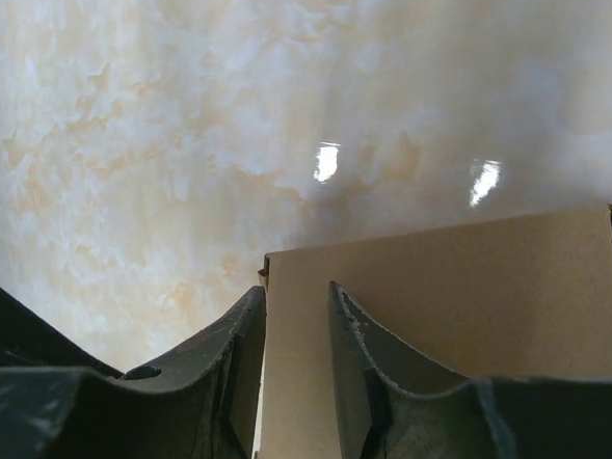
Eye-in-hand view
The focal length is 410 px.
In this image, the depth of the spot at (411,115) is roughly 160 mm.
When the spot at (195,304) and the spot at (42,56) are compared by camera distance, the farther is the spot at (42,56).
From where the picture was taken, the spot at (183,65) is about 224 mm away.
From where the picture was taken, the spot at (357,62) is about 169 mm away.
The z-distance from the camera to the spot at (428,17) is 151 mm.
